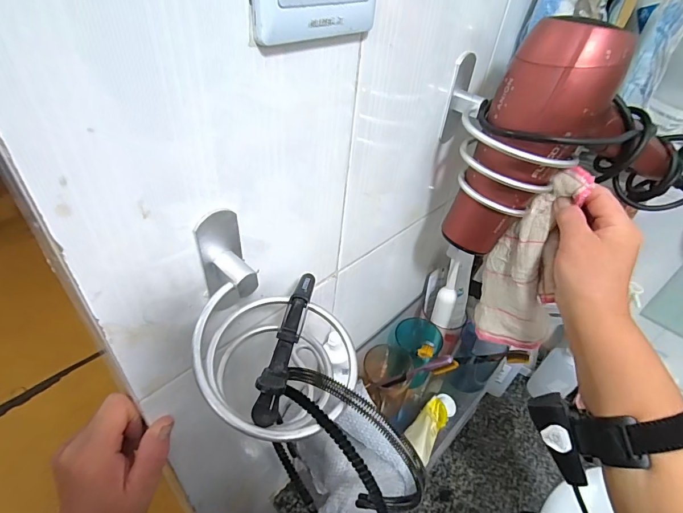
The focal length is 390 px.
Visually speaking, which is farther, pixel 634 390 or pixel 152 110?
pixel 634 390

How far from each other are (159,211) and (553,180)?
1.075 ft

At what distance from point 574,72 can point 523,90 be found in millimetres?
36

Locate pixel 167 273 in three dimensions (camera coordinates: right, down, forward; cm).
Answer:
(-10.5, 1.0, 23.3)

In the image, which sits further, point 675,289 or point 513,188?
point 675,289

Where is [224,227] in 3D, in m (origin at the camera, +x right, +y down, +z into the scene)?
(-0.074, -0.018, 0.245)

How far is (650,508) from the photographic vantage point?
27.3cm

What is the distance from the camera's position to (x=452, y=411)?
569mm

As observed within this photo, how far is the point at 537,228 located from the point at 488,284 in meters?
0.092

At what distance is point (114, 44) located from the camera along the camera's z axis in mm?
155

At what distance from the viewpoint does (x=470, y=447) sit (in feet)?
2.246

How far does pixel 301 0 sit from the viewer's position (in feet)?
0.638

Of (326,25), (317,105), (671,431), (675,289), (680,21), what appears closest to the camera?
(326,25)

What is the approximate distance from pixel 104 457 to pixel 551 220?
16.78 inches

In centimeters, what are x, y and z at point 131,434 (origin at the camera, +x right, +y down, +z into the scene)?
(-17.1, 14.5, 31.6)

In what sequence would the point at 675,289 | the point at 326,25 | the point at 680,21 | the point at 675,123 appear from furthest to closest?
the point at 675,289
the point at 675,123
the point at 680,21
the point at 326,25

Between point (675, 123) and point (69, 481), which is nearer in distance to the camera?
point (69, 481)

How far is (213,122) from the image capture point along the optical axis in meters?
0.203

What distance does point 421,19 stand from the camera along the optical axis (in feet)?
0.930

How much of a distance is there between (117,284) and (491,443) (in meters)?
0.702

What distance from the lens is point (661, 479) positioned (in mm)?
274

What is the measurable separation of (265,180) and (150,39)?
0.104 meters

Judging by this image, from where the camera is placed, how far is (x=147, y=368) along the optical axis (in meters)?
0.262
